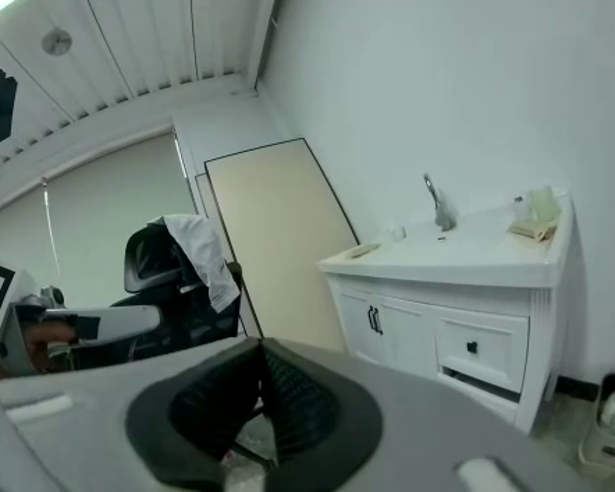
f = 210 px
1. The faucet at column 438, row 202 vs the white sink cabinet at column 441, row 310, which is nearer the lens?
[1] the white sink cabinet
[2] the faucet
1
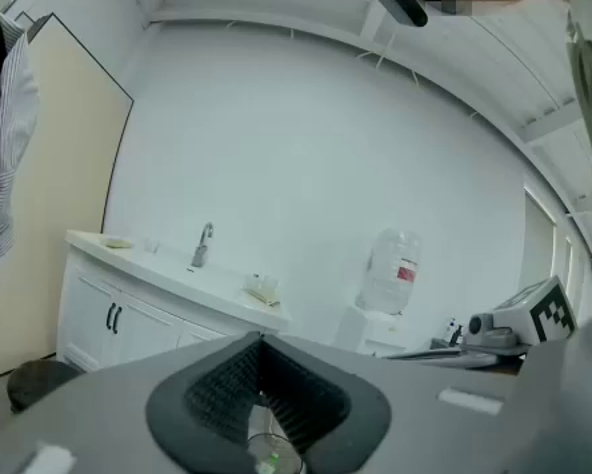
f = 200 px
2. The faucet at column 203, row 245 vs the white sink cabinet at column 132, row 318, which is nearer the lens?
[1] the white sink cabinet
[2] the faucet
1
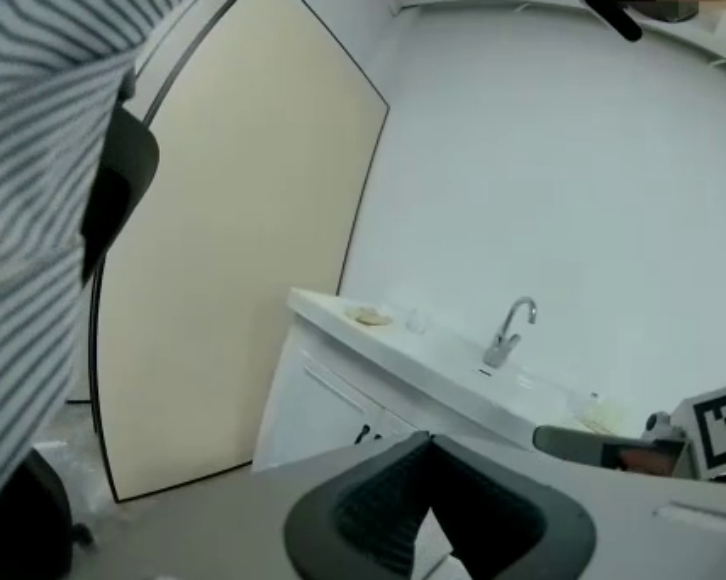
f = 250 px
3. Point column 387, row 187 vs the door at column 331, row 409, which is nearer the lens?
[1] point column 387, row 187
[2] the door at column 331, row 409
2
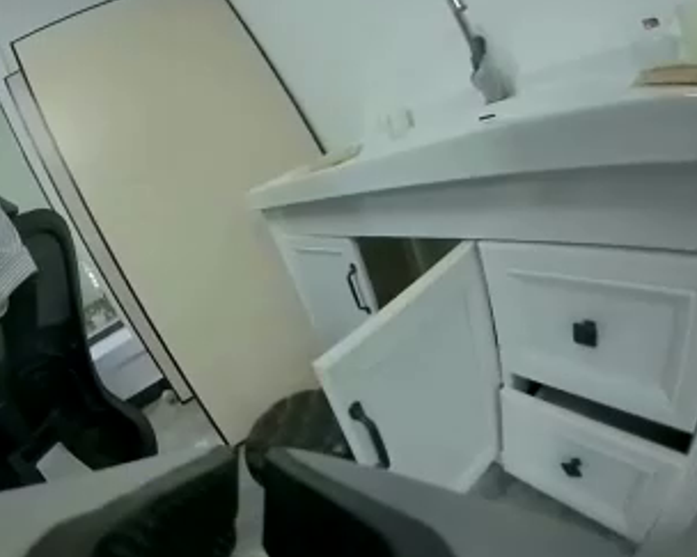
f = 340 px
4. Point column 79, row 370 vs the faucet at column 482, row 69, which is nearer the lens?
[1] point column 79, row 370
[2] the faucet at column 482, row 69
1
